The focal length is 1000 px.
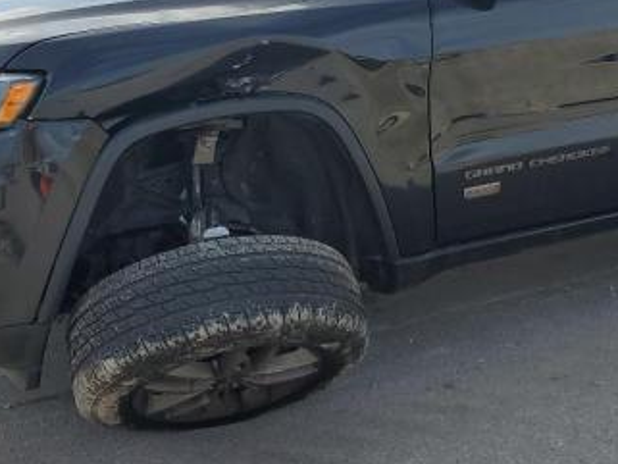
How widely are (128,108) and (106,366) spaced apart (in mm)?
648

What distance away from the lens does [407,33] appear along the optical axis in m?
2.93

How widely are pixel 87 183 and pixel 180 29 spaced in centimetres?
47

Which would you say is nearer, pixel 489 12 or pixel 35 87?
pixel 35 87

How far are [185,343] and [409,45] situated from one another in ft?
3.61

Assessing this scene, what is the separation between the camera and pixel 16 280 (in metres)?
2.56

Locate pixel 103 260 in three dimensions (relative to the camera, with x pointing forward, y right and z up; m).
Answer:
(2.93, -0.59, -0.08)

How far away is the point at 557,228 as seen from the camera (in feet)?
11.1

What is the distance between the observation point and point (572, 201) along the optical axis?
11.1 ft

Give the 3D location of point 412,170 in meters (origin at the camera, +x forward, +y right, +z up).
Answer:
(3.01, 0.31, 0.19)

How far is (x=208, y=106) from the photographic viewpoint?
104 inches

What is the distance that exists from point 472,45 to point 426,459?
125cm

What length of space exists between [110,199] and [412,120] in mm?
903

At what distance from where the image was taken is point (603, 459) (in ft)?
9.39

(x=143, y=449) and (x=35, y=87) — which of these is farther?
(x=143, y=449)

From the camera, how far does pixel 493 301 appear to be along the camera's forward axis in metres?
4.12

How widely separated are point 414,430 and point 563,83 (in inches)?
47.9

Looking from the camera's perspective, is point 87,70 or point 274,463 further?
point 274,463

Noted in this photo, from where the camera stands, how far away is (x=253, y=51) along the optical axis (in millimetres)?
2691

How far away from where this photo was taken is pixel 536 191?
3.27 m

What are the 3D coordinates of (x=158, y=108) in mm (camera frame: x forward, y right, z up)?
(2602, -387, 319)
